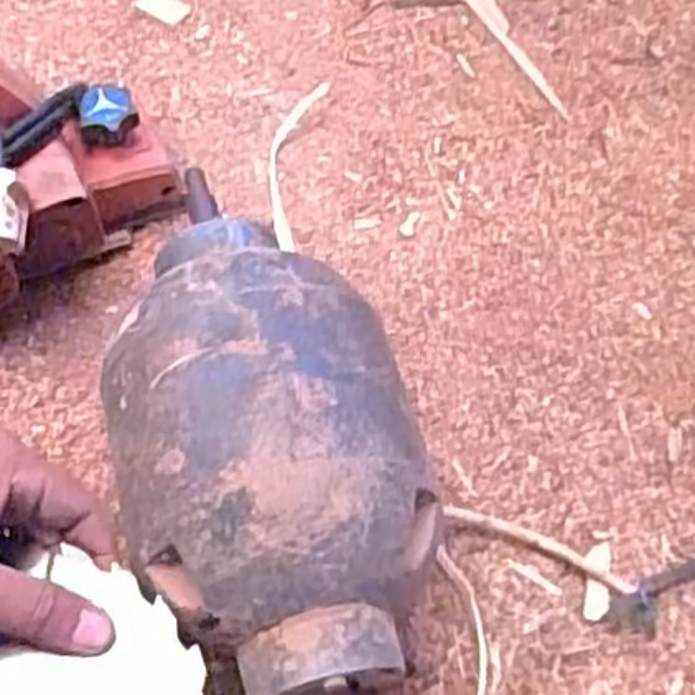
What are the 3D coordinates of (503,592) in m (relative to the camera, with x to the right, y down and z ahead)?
(0.085, 0.134, 0.576)

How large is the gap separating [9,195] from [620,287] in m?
0.402

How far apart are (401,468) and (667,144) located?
475 mm

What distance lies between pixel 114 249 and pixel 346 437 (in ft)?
1.087

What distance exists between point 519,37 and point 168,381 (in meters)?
0.541

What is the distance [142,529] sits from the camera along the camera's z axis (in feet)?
1.353

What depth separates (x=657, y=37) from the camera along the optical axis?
860mm

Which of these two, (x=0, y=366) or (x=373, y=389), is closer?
(x=373, y=389)

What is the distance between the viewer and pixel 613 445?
636mm

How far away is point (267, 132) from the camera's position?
76.9cm

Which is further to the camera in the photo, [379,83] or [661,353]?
[379,83]

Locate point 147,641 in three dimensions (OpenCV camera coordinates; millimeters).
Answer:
(-109, 160, 561)

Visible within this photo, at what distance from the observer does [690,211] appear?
75.2 cm

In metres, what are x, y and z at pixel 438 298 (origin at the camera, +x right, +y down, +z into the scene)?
(0.060, -0.032, 0.688)

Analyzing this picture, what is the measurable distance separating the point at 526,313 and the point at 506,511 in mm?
146

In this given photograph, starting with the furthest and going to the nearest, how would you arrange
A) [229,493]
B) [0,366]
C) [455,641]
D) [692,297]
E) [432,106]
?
[432,106] > [692,297] > [0,366] > [455,641] > [229,493]

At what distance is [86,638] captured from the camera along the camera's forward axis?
39.1cm

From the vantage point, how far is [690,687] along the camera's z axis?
56.5 centimetres

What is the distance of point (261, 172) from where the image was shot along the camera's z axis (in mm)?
749

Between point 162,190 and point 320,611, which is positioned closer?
point 320,611

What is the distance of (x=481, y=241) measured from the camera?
71.8cm

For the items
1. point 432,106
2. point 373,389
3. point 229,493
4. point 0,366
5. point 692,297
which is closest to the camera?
point 229,493

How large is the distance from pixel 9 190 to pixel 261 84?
29.5 cm
